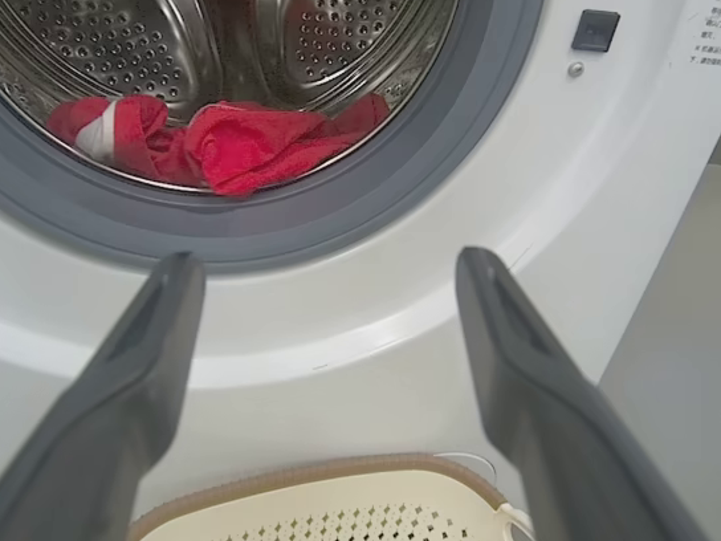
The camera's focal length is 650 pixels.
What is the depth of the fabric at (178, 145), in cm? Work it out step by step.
Real size ~ 17.5 cm
Edge pixels: (74, 146), (353, 144)
Size in the image = sqrt((353 - 74)**2 + (146 - 144)**2) = 279 px
Depth = focal length * real size / size in the image = 650 * 17.5 / 279 = 40.8 cm
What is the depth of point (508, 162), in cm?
39.1
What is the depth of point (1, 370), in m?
0.39
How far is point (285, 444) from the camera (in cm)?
48.7
